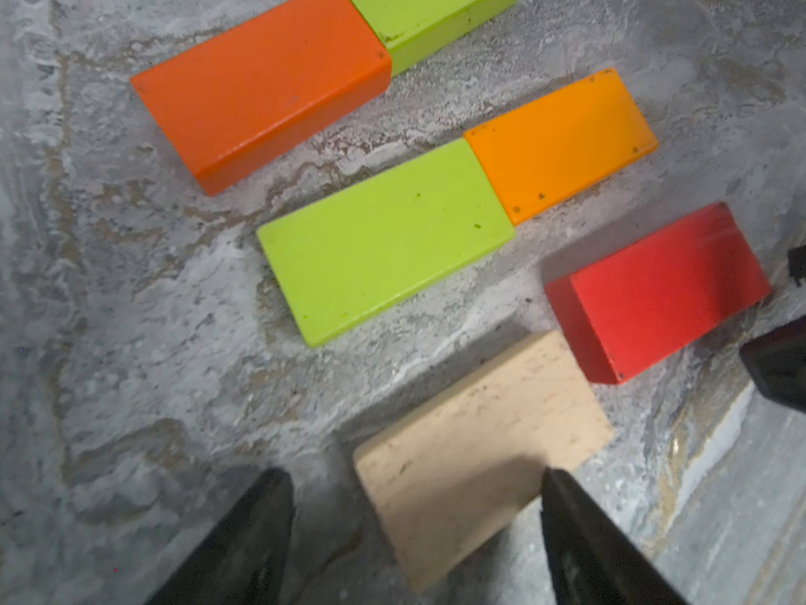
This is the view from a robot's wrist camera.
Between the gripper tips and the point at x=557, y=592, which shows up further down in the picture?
The point at x=557, y=592.
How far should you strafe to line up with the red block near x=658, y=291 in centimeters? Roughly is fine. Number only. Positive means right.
6
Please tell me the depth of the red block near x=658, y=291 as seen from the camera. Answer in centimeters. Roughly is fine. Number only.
11
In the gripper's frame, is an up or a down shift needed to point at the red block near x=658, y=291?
up
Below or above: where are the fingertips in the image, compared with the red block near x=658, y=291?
Below.
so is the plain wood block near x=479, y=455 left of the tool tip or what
No.
